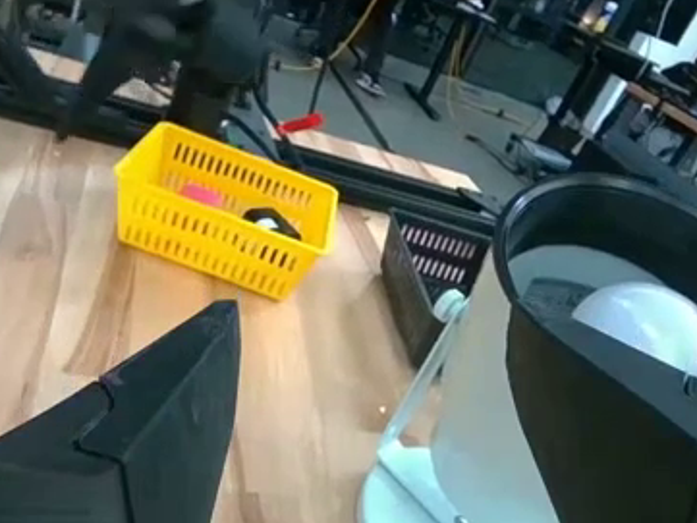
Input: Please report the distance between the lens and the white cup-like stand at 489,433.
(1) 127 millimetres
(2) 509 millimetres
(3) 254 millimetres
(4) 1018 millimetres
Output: 3
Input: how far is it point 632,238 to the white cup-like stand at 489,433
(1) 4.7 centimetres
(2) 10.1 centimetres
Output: 2
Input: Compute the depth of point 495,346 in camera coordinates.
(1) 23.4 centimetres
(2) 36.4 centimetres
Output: 1
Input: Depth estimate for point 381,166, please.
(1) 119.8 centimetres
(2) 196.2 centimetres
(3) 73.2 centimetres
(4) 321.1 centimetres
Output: 3
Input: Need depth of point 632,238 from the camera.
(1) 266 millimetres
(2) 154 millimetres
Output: 1
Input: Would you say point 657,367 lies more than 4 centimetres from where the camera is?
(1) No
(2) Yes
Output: 2
